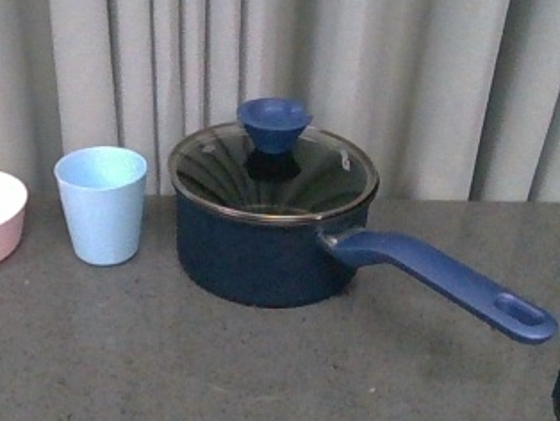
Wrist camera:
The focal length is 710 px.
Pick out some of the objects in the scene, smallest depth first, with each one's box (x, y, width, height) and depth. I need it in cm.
blue saucepan with lid: [169, 98, 389, 246], 53.4 cm
light blue cup: [54, 146, 94, 120], 56.1 cm

